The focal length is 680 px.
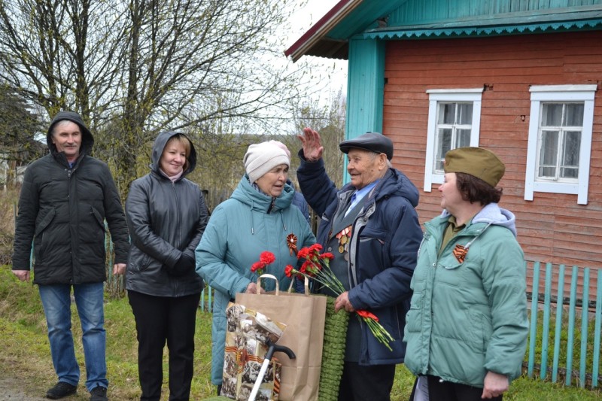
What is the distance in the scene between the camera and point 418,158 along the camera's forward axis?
1107 centimetres

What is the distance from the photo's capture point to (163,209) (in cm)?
436

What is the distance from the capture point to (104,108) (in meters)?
11.1

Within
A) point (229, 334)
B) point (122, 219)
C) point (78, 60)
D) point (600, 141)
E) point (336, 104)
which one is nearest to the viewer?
point (229, 334)

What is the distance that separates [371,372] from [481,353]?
70 centimetres

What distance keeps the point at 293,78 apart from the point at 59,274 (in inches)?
313

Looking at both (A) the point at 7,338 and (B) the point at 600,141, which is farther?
(B) the point at 600,141

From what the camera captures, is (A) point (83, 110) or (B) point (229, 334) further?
(A) point (83, 110)

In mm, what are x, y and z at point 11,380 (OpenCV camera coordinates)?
(-2455, 1526, 5730)

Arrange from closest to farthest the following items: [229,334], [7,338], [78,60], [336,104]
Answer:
[229,334] < [7,338] < [78,60] < [336,104]

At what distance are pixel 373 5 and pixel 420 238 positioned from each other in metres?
7.75

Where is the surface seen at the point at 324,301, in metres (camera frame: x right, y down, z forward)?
(0.11, 0.48, 3.19)

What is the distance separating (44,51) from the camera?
11164 millimetres

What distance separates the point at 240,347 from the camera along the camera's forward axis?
3.10 metres

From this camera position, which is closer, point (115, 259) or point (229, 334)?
point (229, 334)

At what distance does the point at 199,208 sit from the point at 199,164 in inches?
315

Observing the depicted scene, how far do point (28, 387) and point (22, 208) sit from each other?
5.41ft

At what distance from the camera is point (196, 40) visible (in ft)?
38.7

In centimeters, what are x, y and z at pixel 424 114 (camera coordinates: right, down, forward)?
(201, -139, 1098)

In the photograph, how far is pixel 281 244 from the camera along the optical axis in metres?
3.62

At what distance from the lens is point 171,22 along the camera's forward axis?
11.5m

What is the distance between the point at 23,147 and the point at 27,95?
35.5 inches

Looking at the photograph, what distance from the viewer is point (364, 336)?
10.7ft
